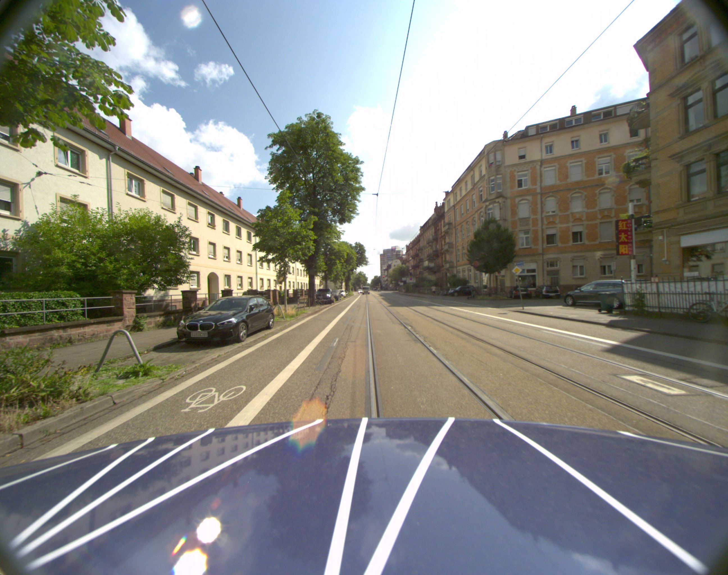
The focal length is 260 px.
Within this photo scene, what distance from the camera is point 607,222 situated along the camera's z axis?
96.6 feet

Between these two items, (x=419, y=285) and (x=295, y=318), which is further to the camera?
(x=419, y=285)

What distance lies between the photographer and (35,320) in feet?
23.8

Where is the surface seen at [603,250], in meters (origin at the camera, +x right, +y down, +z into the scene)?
(27.47, -4.57, 29.44)

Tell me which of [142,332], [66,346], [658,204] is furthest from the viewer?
[658,204]

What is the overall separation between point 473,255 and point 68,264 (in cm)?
3124

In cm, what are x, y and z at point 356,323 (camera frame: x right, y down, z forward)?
(-42, 158, 1235)

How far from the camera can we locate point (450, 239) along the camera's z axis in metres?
51.7

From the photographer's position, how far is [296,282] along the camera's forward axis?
177 ft

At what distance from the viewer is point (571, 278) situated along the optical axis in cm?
3063

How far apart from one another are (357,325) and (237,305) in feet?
17.0

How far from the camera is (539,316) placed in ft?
41.5

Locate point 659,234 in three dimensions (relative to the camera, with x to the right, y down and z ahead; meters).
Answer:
(16.89, -3.21, 14.71)

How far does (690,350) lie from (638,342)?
0.98m

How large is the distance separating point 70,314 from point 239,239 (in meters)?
24.1

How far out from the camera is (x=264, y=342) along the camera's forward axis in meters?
8.88

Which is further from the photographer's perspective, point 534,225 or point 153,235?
point 534,225

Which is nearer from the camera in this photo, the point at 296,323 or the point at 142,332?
the point at 142,332

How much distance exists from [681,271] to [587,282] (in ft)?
61.2

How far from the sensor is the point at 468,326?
10.4 m

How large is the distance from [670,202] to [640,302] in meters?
8.64

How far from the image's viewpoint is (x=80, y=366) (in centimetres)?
591

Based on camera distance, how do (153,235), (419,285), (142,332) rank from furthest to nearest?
(419,285)
(153,235)
(142,332)
